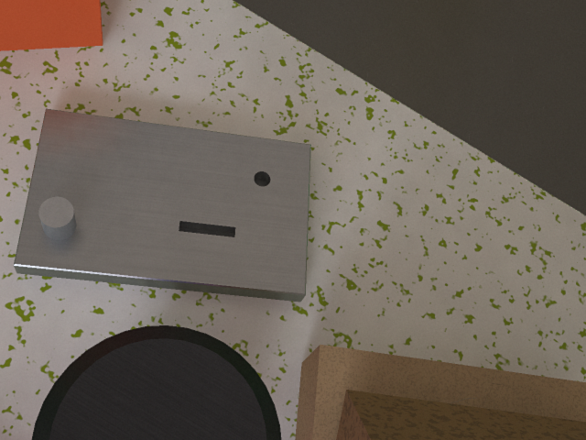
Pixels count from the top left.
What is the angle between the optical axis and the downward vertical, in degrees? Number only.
26
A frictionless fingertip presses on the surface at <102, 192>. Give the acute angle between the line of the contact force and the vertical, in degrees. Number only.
0
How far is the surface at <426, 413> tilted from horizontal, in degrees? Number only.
58
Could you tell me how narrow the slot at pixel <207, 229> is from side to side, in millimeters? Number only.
5
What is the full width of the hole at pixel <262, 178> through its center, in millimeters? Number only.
7
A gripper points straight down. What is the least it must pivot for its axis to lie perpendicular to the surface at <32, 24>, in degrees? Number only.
90
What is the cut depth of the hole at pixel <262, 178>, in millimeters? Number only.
7
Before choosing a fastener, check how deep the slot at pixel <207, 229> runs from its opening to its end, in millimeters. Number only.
7
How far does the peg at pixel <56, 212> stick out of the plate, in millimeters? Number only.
14
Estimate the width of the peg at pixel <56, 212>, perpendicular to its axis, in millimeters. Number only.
13
